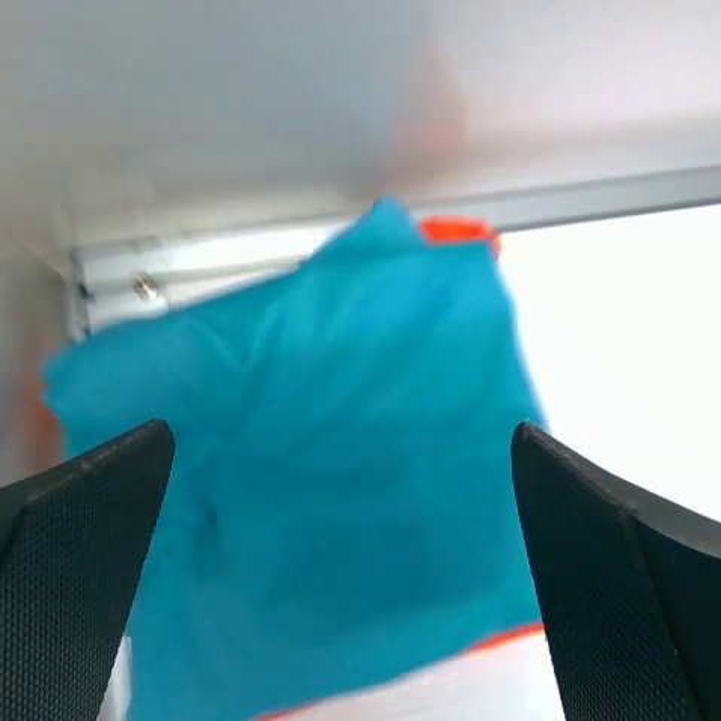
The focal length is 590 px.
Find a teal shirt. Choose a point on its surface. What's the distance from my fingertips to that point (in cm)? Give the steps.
Where the fingertips would meet: at (337, 431), depth ≈ 14.9 cm
Teal shirt: at (316, 527), depth ≈ 25.5 cm
Forward = object depth − fingertip depth = 25.5 − 14.9 = 10.6 cm
Right of the fingertips ≈ -1.3 cm
Down from the fingertips ≈ 5.3 cm
Distance = √(forward² + right² + down²) = √(10.6² + (-1.3)² + 5.3²) = 11.9 cm
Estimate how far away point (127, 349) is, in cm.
24.7
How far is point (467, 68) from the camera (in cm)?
24.7
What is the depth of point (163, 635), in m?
0.25
